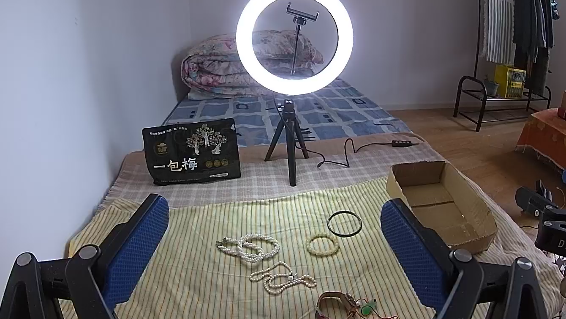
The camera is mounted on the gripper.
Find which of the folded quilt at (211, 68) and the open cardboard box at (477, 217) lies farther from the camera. The folded quilt.
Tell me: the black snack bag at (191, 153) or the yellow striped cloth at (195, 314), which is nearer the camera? The yellow striped cloth.
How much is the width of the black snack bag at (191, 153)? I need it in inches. ~5.9 inches.
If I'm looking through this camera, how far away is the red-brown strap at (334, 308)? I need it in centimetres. ~30.8 centimetres.
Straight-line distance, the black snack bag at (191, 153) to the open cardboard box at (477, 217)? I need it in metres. ~0.674 metres.
